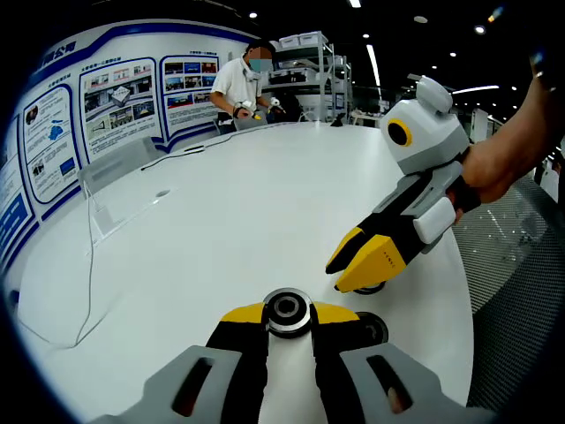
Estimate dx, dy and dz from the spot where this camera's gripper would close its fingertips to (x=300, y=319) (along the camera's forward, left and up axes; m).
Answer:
(0.011, -0.006, -0.019)

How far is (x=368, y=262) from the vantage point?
11.4 centimetres

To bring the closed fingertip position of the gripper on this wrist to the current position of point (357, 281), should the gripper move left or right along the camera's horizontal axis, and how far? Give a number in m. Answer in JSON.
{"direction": "right", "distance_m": 0.044}

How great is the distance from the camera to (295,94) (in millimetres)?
2315

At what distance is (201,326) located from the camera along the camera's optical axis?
136mm

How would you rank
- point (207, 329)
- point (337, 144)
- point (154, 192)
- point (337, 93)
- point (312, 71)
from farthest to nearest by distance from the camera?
point (337, 93) > point (312, 71) > point (337, 144) > point (154, 192) > point (207, 329)

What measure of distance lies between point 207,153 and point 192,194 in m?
0.414

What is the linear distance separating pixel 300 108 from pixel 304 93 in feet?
1.324

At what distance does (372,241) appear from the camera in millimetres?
119

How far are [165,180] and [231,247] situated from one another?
1.356 ft

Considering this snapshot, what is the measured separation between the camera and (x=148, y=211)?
12.59 inches

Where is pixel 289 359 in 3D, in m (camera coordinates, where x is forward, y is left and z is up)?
(0.114, -0.001, -0.110)

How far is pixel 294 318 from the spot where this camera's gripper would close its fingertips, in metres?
0.021

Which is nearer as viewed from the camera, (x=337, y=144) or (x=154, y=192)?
(x=154, y=192)

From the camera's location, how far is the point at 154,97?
1.353 meters

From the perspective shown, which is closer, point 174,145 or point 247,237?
point 247,237

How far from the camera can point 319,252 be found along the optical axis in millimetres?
212

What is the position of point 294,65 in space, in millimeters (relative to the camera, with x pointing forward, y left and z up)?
(2846, -139, 3013)

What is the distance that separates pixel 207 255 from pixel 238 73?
1.498m

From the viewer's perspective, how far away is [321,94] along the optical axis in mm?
1903

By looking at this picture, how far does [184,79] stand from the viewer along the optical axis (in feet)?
5.174

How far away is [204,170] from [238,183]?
182mm

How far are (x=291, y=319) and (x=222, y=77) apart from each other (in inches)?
61.36

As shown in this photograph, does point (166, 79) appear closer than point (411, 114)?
No

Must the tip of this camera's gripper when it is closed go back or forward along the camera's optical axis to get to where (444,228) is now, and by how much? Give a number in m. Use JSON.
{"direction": "back", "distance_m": 0.022}

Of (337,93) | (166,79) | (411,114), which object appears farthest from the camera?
(337,93)

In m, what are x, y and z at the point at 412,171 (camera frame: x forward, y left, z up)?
(0.150, -0.123, 0.044)
